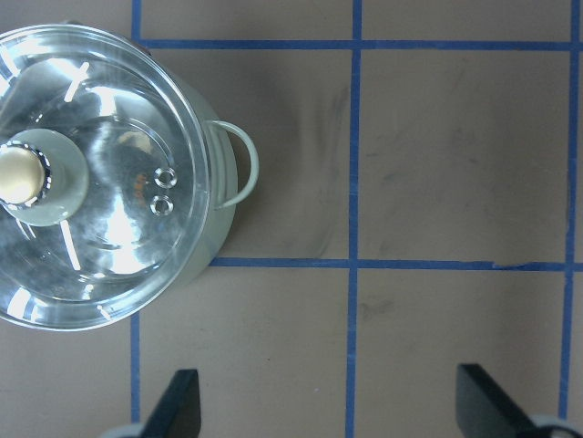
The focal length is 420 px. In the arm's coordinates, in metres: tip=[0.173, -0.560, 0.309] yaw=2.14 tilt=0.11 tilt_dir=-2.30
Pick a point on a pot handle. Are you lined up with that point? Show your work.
Pot handle: pixel (231, 128)
Where the gripper would land: (314, 274)
Error right in the image ≈ -0.066 m
Error up in the image ≈ 0.136 m
Image right, in the arm's axes = (cos(yaw), sin(yaw)) = (cos(2.14), sin(2.14)) = (-0.539, 0.842)
Image up, in the arm's axes = (-sin(yaw), cos(yaw)) = (-0.842, -0.539)
Move = error right × image right + error up × image up = -0.066 × (-0.539, 0.842) + 0.136 × (-0.842, -0.539) = (-0.079, -0.129) m
New position = tip + move = (0.173, -0.560) + (-0.079, -0.129) = (0.094, -0.689) m
Length of the move = √((-0.079)² + (-0.129)²) = 0.151 m
Lined up (within 0.02 m)? 0.151 ≥ 0.02, so no
